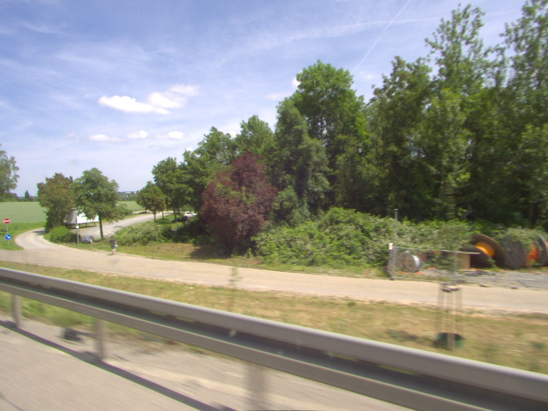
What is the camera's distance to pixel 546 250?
22630mm

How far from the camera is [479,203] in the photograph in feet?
94.6

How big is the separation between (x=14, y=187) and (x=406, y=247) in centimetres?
6017

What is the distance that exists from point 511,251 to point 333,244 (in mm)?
12602

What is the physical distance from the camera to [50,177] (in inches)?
2342

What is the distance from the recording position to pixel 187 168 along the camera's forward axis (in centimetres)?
3930

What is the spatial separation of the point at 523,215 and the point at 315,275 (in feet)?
62.9

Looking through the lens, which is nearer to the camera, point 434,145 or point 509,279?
point 509,279

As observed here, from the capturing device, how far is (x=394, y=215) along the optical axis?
30.0m

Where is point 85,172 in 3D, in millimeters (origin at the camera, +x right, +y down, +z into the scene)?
(-22148, -3729, 40206)

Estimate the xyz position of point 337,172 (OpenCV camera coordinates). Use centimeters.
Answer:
(719, -359, 3820)

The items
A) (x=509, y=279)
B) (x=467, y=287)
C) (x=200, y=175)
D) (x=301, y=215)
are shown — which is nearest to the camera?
(x=467, y=287)

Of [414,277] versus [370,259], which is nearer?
[414,277]

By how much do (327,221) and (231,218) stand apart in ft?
26.7

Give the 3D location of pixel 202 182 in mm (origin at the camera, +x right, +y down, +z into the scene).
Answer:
(-7975, -2532, 38020)

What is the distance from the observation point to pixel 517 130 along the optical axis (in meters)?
26.0

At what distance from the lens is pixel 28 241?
45.1m

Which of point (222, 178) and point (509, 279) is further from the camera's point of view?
point (222, 178)

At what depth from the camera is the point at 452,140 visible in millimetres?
27913

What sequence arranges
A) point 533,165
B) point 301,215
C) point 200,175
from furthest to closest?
1. point 200,175
2. point 301,215
3. point 533,165

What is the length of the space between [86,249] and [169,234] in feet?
28.2

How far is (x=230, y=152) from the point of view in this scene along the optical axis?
50.1m

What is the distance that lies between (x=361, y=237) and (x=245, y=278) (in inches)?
430
